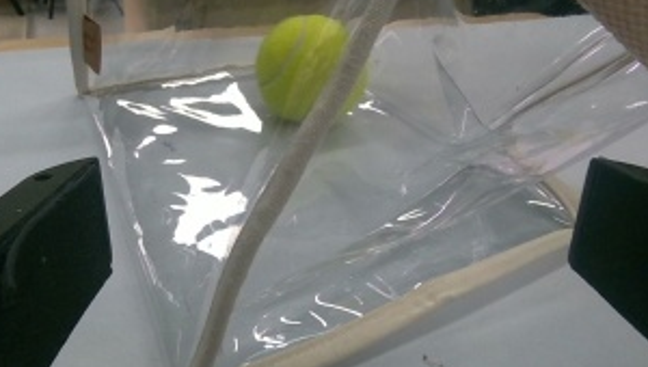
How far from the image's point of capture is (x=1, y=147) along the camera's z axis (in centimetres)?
24.4

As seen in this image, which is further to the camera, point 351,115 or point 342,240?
point 351,115

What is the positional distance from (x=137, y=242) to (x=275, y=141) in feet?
0.363

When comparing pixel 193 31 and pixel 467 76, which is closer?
pixel 193 31

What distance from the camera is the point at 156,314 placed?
174 mm

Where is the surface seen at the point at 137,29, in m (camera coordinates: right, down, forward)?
(-0.144, -0.119, 0.347)

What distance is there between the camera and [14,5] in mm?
2427

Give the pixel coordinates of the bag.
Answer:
[264,232]

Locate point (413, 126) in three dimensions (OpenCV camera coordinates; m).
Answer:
(0.061, -0.040, 0.328)

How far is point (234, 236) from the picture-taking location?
21.0 cm

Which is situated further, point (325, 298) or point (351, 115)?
point (351, 115)

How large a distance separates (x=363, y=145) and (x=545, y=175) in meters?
0.107

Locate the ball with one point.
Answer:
(307,65)

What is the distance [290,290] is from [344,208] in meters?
0.064

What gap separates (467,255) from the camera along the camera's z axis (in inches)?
8.52

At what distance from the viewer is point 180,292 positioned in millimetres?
182

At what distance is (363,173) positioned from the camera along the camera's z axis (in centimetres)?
26.9

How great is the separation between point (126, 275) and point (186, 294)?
29 millimetres

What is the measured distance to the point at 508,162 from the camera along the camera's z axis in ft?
0.984
